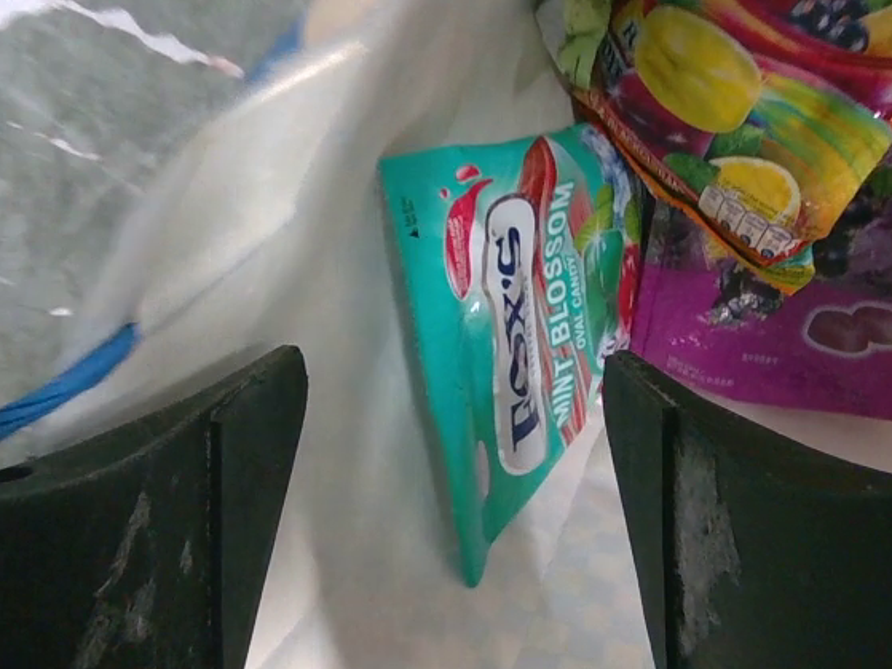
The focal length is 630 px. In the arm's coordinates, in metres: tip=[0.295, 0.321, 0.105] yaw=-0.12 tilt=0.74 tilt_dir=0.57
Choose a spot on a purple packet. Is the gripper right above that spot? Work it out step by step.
Purple packet: at (857, 344)
Going straight down, the gripper lands at: (407, 308)
Gap right in the image ≈ 0.188 m
Gap up in the image ≈ -0.053 m
Image right, in the arm's axes = (cos(yaw), sin(yaw)) = (cos(-0.12), sin(-0.12)) = (0.993, -0.120)
Image up, in the arm's axes = (-sin(yaw), cos(yaw)) = (0.120, 0.993)
Move = gap right × image right + gap up × image up = 0.188 × (0.993, -0.120) + (-0.053) × (0.120, 0.993) = (0.180, -0.075) m
Target = tip + move = (0.295, 0.321) + (0.180, -0.075) = (0.475, 0.246) m
Length of the move = √(0.180² + (-0.075)²) = 0.195 m
Lined up (within 0.02 m)? 0.195 ≥ 0.02, so no
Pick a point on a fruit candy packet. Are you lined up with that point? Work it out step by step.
Fruit candy packet: at (517, 235)
Going straight down, the gripper lands at: (407, 308)
Gap right in the image ≈ 0.045 m
Gap up in the image ≈ 0.008 m
Image right, in the arm's axes = (cos(yaw), sin(yaw)) = (cos(-0.12), sin(-0.12)) = (0.993, -0.120)
Image up, in the arm's axes = (-sin(yaw), cos(yaw)) = (0.120, 0.993)
Move = gap right × image right + gap up × image up = 0.045 × (0.993, -0.120) + 0.008 × (0.120, 0.993) = (0.046, 0.003) m
Target = tip + move = (0.295, 0.321) + (0.046, 0.003) = (0.341, 0.324) m
Length of the move = √(0.046² + 0.003²) = 0.046 m
Lined up (within 0.02 m)? 0.046 ≥ 0.02, so no
